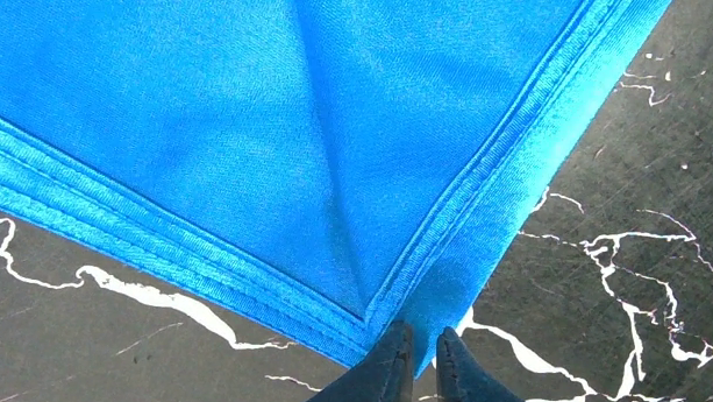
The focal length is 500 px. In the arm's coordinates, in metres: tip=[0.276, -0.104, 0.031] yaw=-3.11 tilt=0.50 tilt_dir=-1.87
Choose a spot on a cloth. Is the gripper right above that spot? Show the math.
Cloth: pixel (297, 146)
Spot straight below the gripper: (415, 312)
Gap right in the image ≈ -0.032 m
Gap up in the image ≈ 0.053 m
Image right, in the arm's axes = (cos(yaw), sin(yaw)) = (cos(-3.11), sin(-3.11)) = (-1.000, -0.032)
Image up, in the arm's axes = (-sin(yaw), cos(yaw)) = (0.032, -1.000)
Move = gap right × image right + gap up × image up = -0.032 × (-1.000, -0.032) + 0.053 × (0.032, -1.000) = (0.034, -0.052) m
Target = tip + move = (0.276, -0.104) + (0.034, -0.052) = (0.310, -0.156) m
Distance to move = √(0.034² + (-0.052)²) = 0.062 m
Lined up (within 0.02 m)? 0.062 ≥ 0.02, so no
